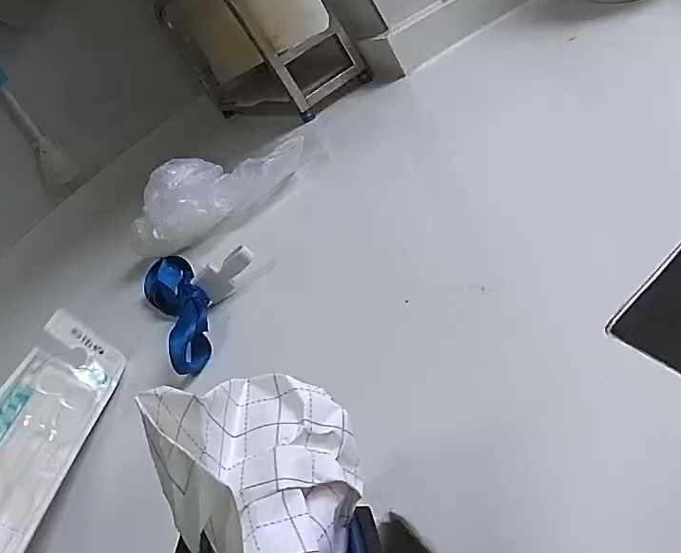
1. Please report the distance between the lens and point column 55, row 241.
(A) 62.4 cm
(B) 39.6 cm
A
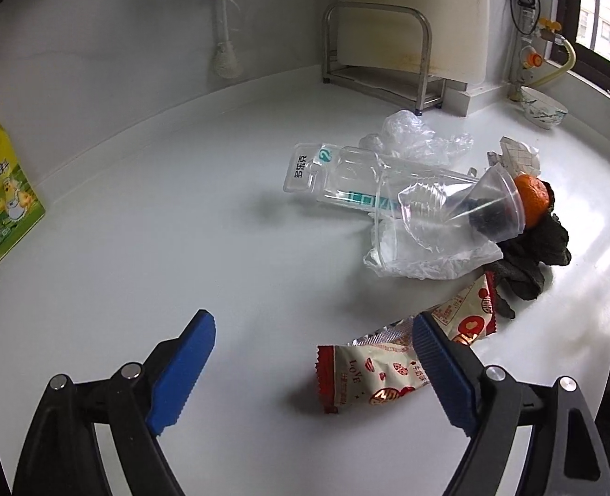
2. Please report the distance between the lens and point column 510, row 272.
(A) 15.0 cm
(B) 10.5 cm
A
